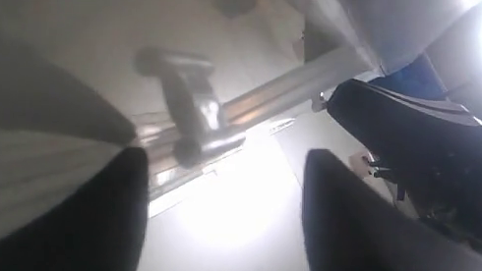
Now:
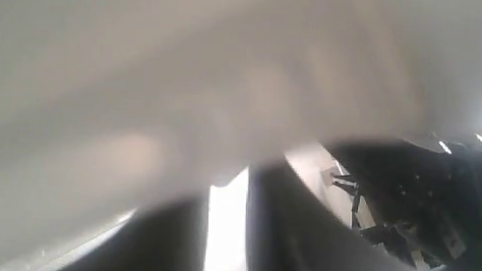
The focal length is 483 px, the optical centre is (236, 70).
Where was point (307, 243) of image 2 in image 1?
on the gripper
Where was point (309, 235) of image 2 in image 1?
on the gripper
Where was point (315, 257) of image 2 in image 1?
on the gripper
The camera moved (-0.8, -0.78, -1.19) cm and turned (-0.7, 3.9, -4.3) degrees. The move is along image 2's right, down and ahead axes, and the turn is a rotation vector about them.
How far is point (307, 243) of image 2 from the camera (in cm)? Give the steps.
Same point in image 1: it moves with the camera, so can't triangulate
Depth by eye ~ 7.3 cm
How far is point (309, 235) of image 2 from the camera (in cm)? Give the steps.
Same point in image 1: it moves with the camera, so can't triangulate
Depth by eye ~ 7.6 cm
